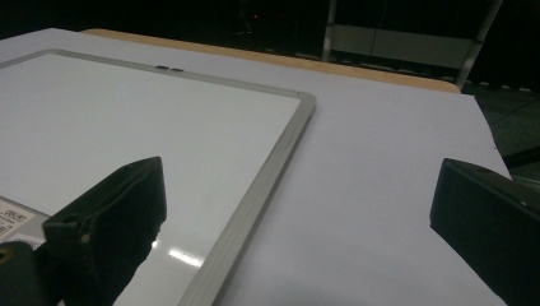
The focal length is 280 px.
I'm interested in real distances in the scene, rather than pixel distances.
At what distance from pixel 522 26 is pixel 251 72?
1981 millimetres

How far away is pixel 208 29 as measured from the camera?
1.689 m

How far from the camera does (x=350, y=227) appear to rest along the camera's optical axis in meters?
0.196

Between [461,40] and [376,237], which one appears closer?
[376,237]

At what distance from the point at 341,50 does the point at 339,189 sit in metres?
1.609

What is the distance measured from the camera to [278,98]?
0.331m

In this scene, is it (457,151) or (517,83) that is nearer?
(457,151)

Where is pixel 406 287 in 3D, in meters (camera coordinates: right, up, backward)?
(0.081, -0.080, -0.162)

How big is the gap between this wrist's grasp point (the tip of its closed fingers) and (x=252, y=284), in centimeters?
8.9

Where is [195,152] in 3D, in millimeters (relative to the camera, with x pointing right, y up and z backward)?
(-67, 0, -251)

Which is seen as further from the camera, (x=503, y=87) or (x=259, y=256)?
(x=503, y=87)

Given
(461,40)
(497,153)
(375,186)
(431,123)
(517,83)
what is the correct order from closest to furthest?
(375,186) → (497,153) → (431,123) → (461,40) → (517,83)

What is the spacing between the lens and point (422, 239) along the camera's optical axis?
0.189 meters

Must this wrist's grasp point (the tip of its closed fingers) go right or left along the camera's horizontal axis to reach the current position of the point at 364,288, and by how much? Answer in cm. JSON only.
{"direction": "right", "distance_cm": 4.7}

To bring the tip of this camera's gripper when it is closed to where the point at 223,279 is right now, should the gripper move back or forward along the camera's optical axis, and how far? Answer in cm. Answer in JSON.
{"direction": "forward", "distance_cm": 4.7}

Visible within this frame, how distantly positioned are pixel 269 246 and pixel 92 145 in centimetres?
19.2

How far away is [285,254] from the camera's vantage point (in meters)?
0.179

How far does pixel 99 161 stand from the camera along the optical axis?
23.9cm

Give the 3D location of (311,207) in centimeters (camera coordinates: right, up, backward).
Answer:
(3.2, -4.1, -21.0)

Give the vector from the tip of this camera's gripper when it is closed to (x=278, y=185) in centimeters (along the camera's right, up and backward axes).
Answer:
(-0.2, -2.0, -11.5)

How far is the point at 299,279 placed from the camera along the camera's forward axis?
0.543ft

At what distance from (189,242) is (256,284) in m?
0.051

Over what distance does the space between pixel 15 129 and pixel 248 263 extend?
27.8 centimetres

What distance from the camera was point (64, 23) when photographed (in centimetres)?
87.0

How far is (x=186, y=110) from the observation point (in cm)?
30.7

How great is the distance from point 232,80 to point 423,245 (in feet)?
0.932

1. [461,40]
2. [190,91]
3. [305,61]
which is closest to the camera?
[190,91]
